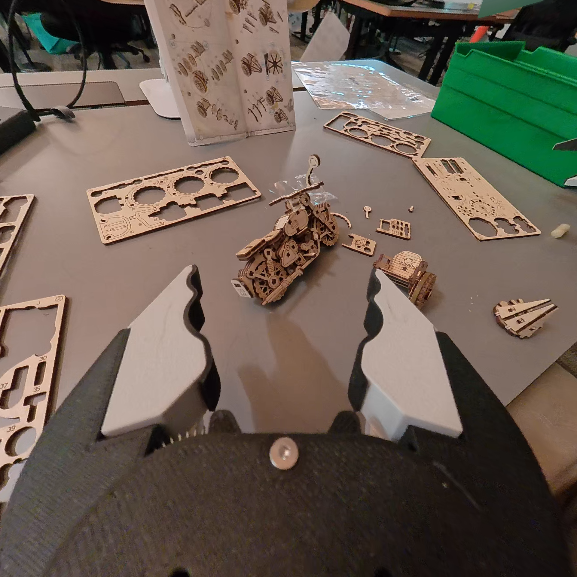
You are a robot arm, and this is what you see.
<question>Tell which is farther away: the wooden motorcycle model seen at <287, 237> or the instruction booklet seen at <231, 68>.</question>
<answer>instruction booklet</answer>
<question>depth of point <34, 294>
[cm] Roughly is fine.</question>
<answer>19</answer>
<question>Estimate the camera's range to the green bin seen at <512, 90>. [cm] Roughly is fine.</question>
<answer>36</answer>
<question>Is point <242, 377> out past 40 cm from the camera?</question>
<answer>no</answer>
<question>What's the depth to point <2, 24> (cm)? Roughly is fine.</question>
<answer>236</answer>
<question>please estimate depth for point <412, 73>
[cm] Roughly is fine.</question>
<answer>325</answer>
